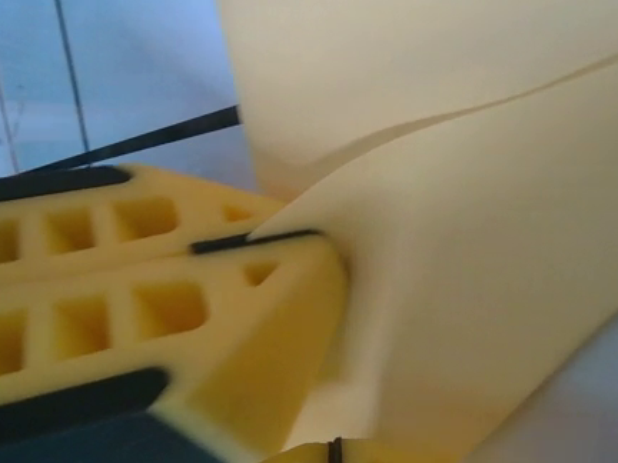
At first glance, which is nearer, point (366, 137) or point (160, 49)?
point (366, 137)

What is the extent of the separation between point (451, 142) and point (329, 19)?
1.21 inches

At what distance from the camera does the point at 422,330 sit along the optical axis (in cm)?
8.8

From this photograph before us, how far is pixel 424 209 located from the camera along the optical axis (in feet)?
0.273

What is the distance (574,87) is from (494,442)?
0.051 metres

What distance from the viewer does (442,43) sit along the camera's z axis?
0.253 ft

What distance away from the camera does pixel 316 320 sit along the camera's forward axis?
0.091 m

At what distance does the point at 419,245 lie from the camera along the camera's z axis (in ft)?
0.279

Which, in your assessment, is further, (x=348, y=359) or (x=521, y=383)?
(x=348, y=359)

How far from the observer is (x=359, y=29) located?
8.8 centimetres

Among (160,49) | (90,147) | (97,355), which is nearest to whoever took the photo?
(97,355)

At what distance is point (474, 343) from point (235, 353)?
1.36 inches

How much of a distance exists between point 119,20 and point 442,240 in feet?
0.374

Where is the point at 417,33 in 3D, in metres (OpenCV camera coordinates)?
(0.015, -0.028, 0.080)

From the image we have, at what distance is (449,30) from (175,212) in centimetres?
5.2

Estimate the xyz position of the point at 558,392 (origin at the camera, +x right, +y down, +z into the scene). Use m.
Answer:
(0.033, 0.021, 0.073)

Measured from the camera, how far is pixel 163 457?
7.5cm

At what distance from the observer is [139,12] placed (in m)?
0.143

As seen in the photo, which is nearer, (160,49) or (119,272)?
(119,272)

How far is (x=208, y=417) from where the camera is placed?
73 millimetres

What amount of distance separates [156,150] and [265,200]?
64mm

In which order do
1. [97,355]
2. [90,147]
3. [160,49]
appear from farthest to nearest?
[90,147] → [160,49] → [97,355]

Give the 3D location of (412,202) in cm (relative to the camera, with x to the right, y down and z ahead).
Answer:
(1.6, -0.4, 8.4)
